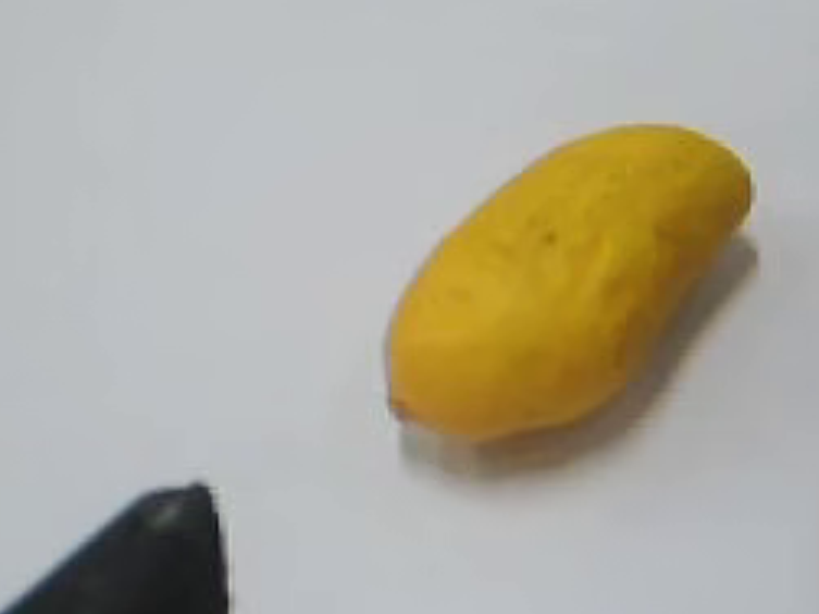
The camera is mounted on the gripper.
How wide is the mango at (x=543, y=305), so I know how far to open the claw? Probably around 62 millimeters.
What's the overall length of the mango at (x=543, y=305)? It measures roughly 110 millimeters.
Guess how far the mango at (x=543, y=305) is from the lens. Roughly 417 millimeters from the viewpoint.
